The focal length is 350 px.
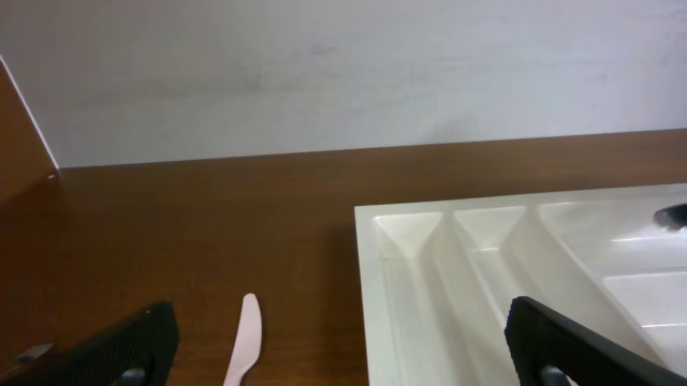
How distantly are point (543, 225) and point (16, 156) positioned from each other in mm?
768

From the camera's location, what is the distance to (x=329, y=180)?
1.728 ft

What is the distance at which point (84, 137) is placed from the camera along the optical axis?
0.609 meters

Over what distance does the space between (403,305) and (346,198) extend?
0.196 metres

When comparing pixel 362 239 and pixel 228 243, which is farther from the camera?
pixel 228 243

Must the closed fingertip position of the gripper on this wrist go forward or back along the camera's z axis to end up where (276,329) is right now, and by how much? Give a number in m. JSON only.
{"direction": "forward", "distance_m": 0.205}

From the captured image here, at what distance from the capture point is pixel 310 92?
0.571m

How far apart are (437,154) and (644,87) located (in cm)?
35.8

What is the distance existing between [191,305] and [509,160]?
0.483 meters

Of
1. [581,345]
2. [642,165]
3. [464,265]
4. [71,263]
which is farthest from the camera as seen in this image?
[642,165]

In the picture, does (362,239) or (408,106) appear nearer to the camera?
(362,239)

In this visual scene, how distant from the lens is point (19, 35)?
53.1cm

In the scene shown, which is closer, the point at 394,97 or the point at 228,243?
the point at 228,243

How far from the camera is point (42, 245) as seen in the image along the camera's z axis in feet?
1.425

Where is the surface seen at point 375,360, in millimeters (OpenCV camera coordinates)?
(18, 101, 211)

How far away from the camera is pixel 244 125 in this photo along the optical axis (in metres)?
0.599

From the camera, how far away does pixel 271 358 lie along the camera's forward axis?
0.276m

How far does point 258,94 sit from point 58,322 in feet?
1.307

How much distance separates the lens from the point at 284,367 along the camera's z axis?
0.268 metres

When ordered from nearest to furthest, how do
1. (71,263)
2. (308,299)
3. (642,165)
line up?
(308,299) < (71,263) < (642,165)

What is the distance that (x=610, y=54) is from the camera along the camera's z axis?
54.2cm

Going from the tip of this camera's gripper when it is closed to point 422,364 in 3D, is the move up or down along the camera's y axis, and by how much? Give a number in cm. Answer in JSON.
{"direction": "down", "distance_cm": 9.7}

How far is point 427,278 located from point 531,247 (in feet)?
0.341

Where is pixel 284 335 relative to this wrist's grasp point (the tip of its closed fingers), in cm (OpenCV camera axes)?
(-5.0, 8.6, 20.0)

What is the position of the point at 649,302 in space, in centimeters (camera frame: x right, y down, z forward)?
(25.6, 9.2, 29.0)

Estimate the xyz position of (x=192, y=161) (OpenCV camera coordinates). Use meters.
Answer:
(-0.276, -0.059, 0.630)

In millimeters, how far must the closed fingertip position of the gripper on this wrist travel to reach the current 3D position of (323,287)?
251
